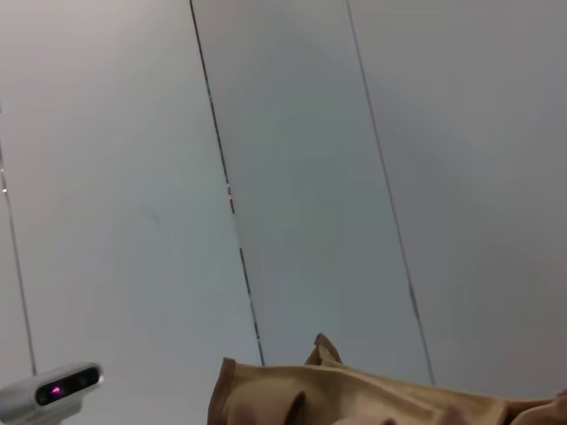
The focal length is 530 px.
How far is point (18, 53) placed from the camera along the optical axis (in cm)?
88.1

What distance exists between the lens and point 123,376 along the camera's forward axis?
926 mm

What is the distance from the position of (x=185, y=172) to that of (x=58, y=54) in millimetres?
292

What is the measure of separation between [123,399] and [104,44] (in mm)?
623

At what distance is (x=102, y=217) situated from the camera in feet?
3.086

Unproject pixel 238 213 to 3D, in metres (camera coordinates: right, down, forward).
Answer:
(-0.103, 0.000, 1.083)

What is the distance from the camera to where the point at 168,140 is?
101.6cm

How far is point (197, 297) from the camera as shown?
1.008 meters

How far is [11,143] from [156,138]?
23.9 centimetres

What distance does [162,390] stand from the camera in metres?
0.955

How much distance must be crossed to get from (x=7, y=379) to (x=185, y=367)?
28.7 centimetres

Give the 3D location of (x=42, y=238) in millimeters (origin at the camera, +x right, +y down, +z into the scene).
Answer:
(-407, 41, 891)

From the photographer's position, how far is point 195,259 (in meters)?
1.014

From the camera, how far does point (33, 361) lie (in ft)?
2.803

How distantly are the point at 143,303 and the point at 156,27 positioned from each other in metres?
0.518

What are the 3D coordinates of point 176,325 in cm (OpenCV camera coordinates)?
(-20.6, 20.4, 98.4)

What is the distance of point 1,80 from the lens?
869mm

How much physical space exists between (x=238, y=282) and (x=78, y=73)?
0.478 m
